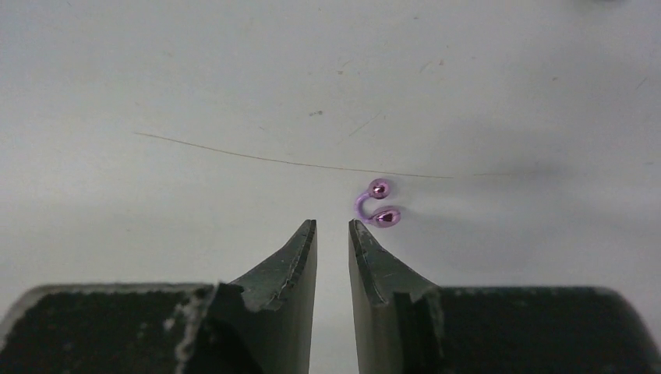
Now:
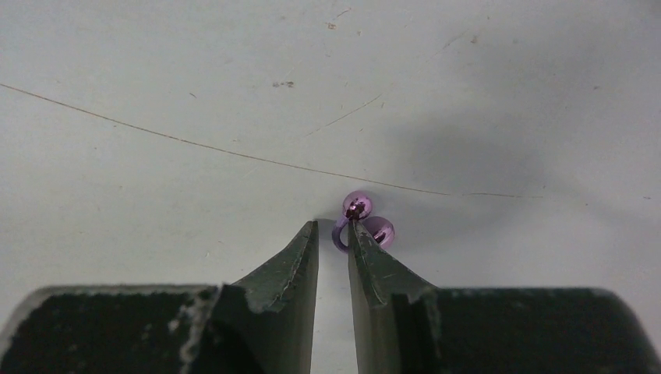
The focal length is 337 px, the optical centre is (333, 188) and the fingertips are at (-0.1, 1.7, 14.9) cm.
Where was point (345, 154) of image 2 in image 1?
[364, 154]
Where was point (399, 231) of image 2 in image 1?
[416, 209]
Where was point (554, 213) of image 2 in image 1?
[554, 185]
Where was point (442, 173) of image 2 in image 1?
[441, 160]
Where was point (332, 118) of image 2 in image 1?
[351, 130]
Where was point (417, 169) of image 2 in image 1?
[420, 159]
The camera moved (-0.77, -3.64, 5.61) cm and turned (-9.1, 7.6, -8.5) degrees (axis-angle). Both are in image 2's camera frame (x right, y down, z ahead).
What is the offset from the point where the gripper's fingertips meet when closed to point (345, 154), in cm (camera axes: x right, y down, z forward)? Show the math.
Match in image 1: (364, 154)
Lens distortion: small
Without the rotation = (364, 154) rotated by (9.1, -7.6, 8.5) degrees = (328, 101)
Shift in y = 101 - 154 = -53 px
Pixels from centre = 101 - 188 = -87 px
Depth = (focal length × move down - pixels from centre × move ahead) / shift = (337 × (-3.64) - (-87) × 5.61) / (-53) = (-1226.68 - (-488.07)) / (-53) = -738.61 / (-53) = 13.9 cm
Right of the camera = (x - centre x) × depth / focal length = (345 - 333) × 13.9 / 337 = 0.5 cm
Down from the camera = (y - centre y) × depth / focal length = (154 - 188) × 13.9 / 337 = -1.4 cm
From the fingertips = (right, down, depth) - fingertips = (0.5, -1.4, 13.9) - (-0.1, 1.7, 14.9) = (0.6, -3.1, -1.0) cm
Between the fingers? no
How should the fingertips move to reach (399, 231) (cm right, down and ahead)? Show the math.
Match in image 1: (416, 209)
Lens distortion: small
Without the rotation = (416, 209) rotated by (9.1, -7.6, 8.5) degrees = (370, 164)
Shift in y = 164 - 231 = -67 px
Pixels from centre = 164 - 188 = -24 px
Depth = (focal length × move down - pixels from centre × move ahead) / shift = (337 × (-3.64) - (-24) × 5.61) / (-67) = (-1226.68 - (-134.64)) / (-67) = -1092.04 / (-67) = 16.3 cm
Right of the camera = (x - centre x) × depth / focal length = (399 - 333) × 16.3 / 337 = 3.2 cm
Down from the camera = (y - centre y) × depth / focal length = (231 - 188) × 16.3 / 337 = 2.1 cm
From the fingertips = (right, down, depth) - fingertips = (3.2, 2.1, 16.3) - (-0.1, 1.7, 14.9) = (3.3, 0.4, 1.4) cm
Between the fingers? maybe
